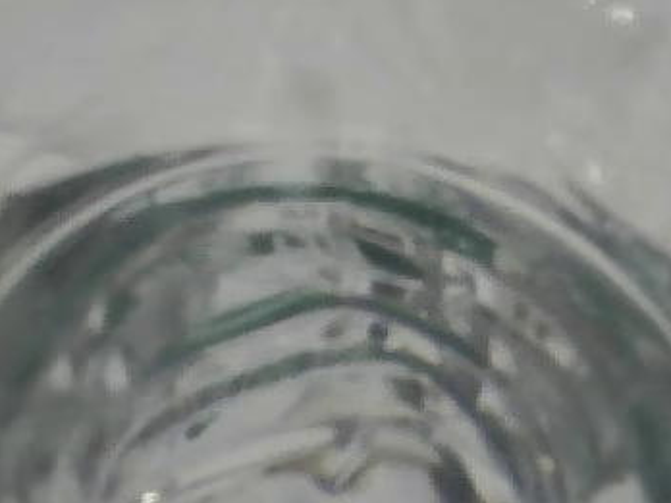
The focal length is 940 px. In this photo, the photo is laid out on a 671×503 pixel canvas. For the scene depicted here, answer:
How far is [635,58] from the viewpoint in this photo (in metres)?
0.481

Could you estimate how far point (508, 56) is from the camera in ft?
1.661

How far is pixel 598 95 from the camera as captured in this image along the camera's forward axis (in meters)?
0.498

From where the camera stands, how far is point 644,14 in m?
0.470
